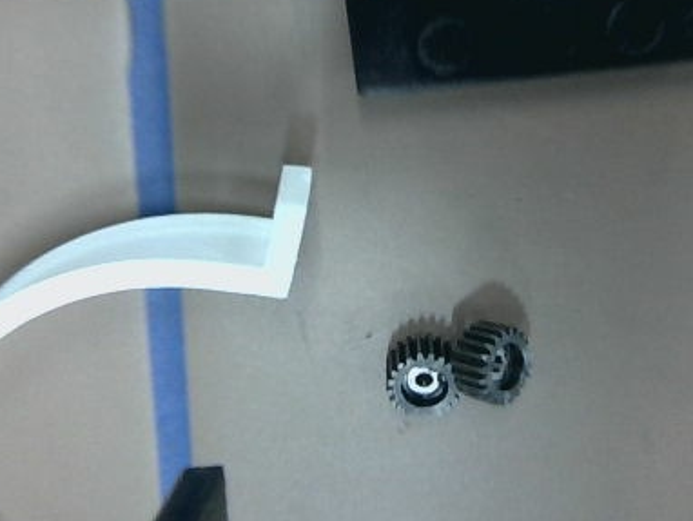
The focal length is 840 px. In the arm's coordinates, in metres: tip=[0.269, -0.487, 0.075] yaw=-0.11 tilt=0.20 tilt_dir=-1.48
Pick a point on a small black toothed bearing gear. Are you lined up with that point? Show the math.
Small black toothed bearing gear: pixel (488, 356)
Going straight down, the gripper lands at: (446, 303)
Error right in the picture: about 0.010 m
Error up in the picture: about -0.011 m
Picture right, in the arm's axes = (cos(yaw), sin(yaw)) = (cos(-0.11), sin(-0.11)) = (0.994, -0.110)
Picture up, in the arm's axes = (-sin(yaw), cos(yaw)) = (0.110, 0.994)
Move = error right * picture right + error up * picture up = 0.010 * (0.994, -0.110) + (-0.011) * (0.110, 0.994) = (0.009, -0.012) m
New position = tip + move = (0.269, -0.487) + (0.009, -0.012) = (0.278, -0.499) m
Length of the move = sqrt(0.009^2 + (-0.012)^2) = 0.015 m
Lined up (within 0.02 m)? 0.015 < 0.02, so yes
